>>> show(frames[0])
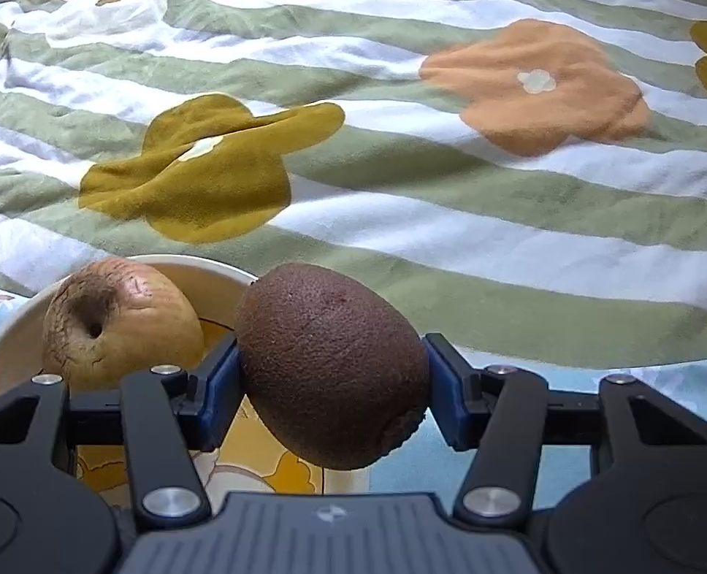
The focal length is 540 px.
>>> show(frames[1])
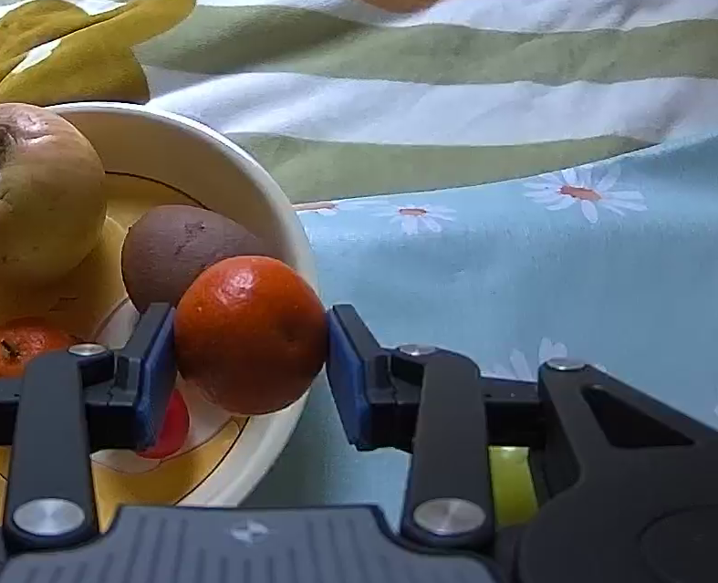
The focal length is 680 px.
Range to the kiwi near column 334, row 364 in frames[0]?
11.9 cm
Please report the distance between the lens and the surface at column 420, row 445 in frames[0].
23.0 cm
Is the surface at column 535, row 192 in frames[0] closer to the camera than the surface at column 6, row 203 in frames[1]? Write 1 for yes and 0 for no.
0
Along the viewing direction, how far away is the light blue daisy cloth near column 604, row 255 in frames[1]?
28.5 cm
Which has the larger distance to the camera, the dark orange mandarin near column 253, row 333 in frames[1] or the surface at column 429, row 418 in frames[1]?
The dark orange mandarin near column 253, row 333 in frames[1]
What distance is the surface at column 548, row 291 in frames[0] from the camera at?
46.8 cm
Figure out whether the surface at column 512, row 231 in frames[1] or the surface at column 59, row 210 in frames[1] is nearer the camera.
The surface at column 59, row 210 in frames[1]
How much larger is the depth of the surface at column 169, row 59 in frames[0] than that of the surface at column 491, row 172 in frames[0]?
15.3 cm
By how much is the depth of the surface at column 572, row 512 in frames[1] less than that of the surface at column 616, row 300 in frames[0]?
38.7 cm
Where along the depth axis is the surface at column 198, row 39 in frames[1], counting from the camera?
55.2 cm
